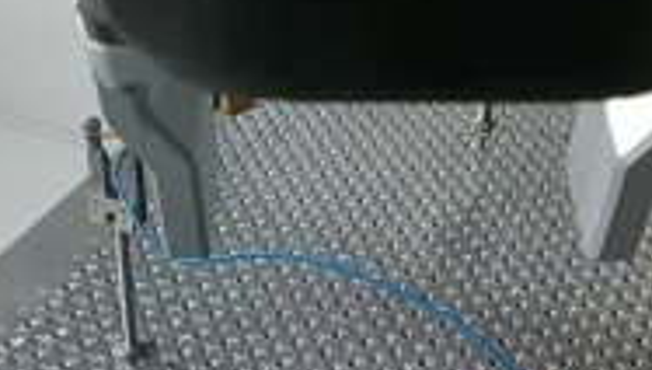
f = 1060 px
Query: Quick one: depth of the spot at (507,109), in metres? Leave out the unit.
Result: 0.918
Query: Could you estimate how far the spot at (40,89) is from the camera, in metres? Leave out the unit.
Result: 1.998
Query: How far is it from the spot at (507,109) over to the spot at (85,99), in metres? Leave out the unit.
Result: 1.212
